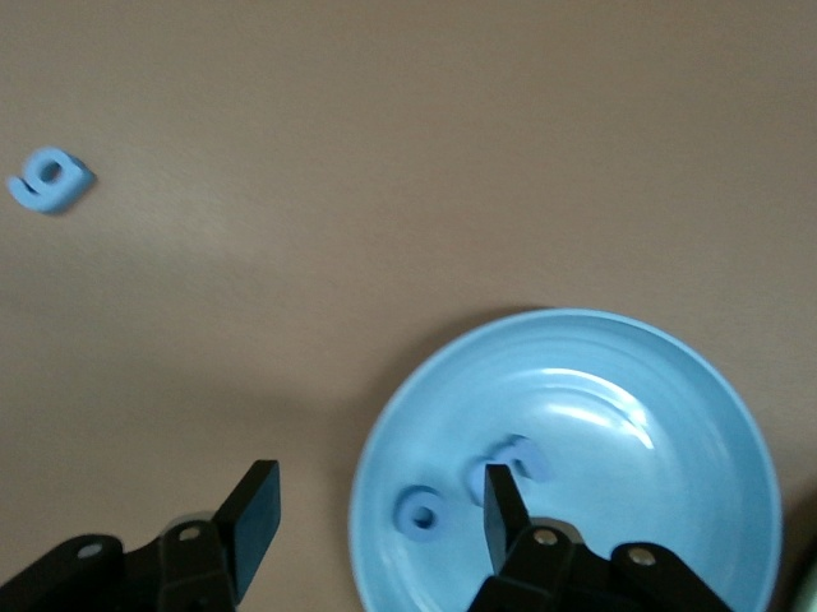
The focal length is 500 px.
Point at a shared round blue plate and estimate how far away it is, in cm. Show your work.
Position in the image: (628, 443)
Edge pixels: (361, 460), (769, 460)
Span in pixels = 769 - 361 = 408 px
Physical span ~ 18.4 cm
Depth = focal length * physical span / span in pixels = 500 * 18.4 / 408 = 22.5 cm
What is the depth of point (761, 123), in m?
0.256
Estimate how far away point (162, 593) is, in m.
0.085
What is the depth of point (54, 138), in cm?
24.6
